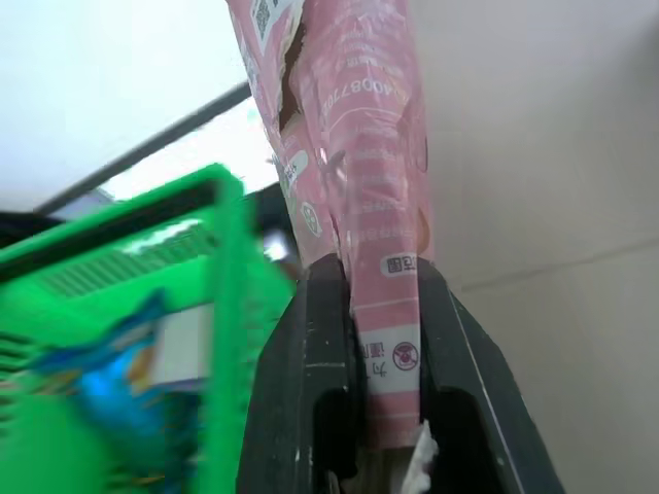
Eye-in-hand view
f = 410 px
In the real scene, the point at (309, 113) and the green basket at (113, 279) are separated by 13 inches, point to point.
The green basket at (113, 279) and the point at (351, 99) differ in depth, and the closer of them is the point at (351, 99).
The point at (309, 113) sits 4 inches from the camera.
